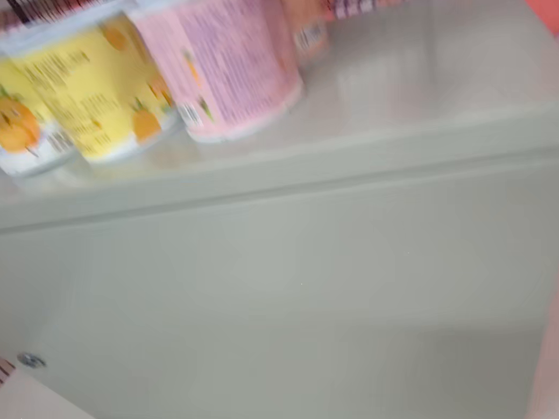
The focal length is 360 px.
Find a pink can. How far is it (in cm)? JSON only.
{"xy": [210, 21], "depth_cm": 16.3}
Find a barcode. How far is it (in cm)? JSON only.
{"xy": [188, 113], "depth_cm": 19.3}
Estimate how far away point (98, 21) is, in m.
0.187
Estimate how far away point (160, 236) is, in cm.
21.9
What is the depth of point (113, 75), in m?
0.198
